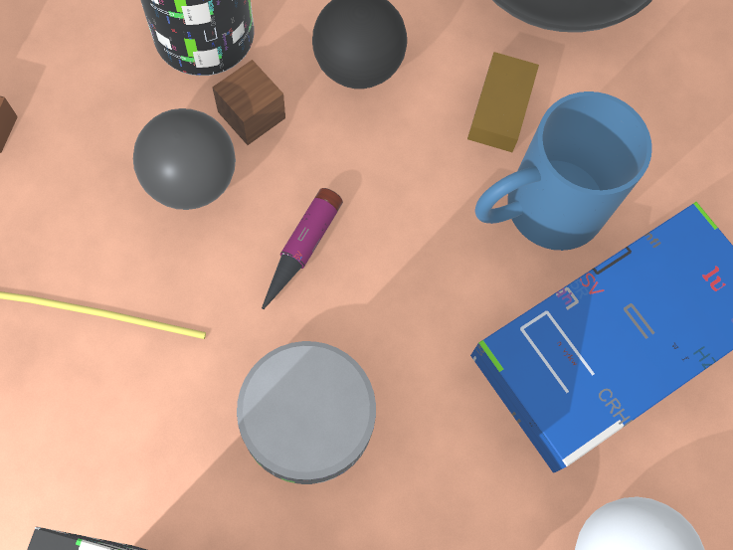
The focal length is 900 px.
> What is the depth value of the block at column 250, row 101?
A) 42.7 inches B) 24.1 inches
B
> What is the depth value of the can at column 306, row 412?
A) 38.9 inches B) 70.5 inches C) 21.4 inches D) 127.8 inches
C
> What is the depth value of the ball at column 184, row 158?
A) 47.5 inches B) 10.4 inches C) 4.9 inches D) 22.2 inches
D
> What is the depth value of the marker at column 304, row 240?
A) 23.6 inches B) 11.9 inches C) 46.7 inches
A
